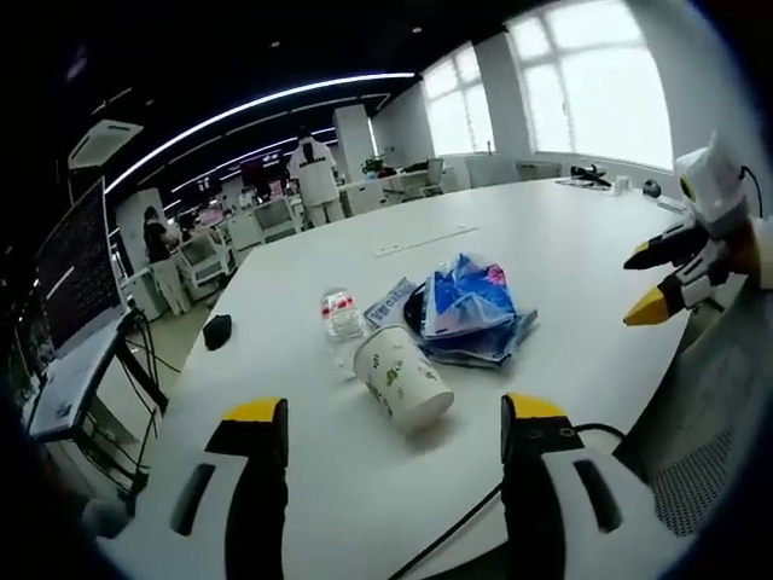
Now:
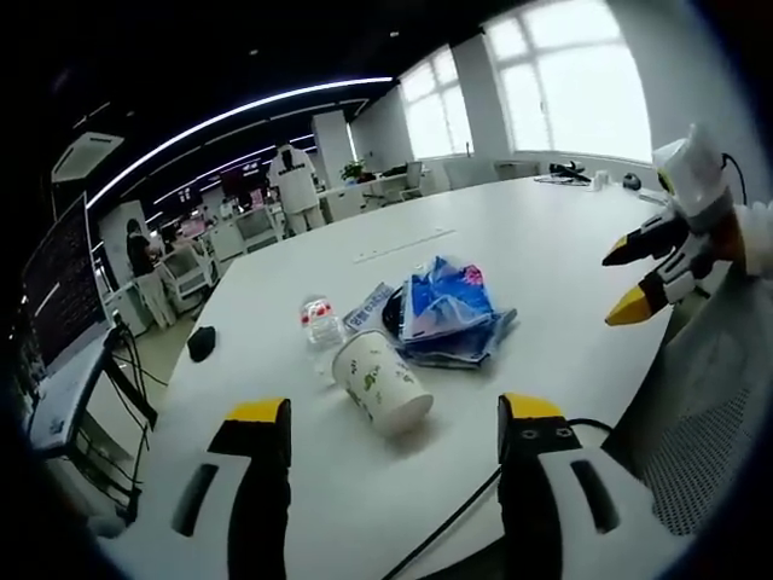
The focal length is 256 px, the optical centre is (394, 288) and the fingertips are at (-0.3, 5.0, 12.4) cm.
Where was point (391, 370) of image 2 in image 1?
[414, 366]
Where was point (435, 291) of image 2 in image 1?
[458, 289]
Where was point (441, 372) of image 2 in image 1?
[462, 370]
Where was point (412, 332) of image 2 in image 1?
[435, 329]
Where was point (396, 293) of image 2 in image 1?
[419, 289]
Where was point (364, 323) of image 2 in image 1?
[385, 317]
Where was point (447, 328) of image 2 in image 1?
[471, 326]
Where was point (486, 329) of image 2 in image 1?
[506, 329]
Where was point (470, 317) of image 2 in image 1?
[493, 316]
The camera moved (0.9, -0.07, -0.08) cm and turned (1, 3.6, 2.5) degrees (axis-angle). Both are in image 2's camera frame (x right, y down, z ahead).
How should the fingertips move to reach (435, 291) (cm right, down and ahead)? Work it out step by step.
Match in image 1: (458, 289)
Lens distortion: small
Corrected for the turn = (458, 289) rotated by (-1, -3.6, -2.5) degrees = (441, 291)
Shift in x = 441 - 435 = 6 px, too small to triangulate
Depth by eye ≈ 30.2 cm
Right of the camera ≈ 4.9 cm
Down from the camera ≈ 0.5 cm
Offset = (right, down, depth) - fingertips = (4.9, 0.5, 30.2) - (-0.3, 5.0, 12.4) = (5.2, -4.5, 17.8) cm
Is that point where the fingertips would close? no
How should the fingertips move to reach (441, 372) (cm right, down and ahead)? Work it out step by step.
Match in image 1: (462, 370)
Lens distortion: small
Corrected for the turn = (462, 370) rotated by (-1, -3.6, -2.5) degrees = (449, 371)
Shift in x = 449 - 441 = 8 px, too small to triangulate
Depth by eye ≈ 26.5 cm
Right of the camera ≈ 5.1 cm
Down from the camera ≈ 9.2 cm
Offset = (right, down, depth) - fingertips = (5.1, 9.2, 26.5) - (-0.3, 5.0, 12.4) = (5.4, 4.2, 14.1) cm
Is that point where the fingertips would close? no
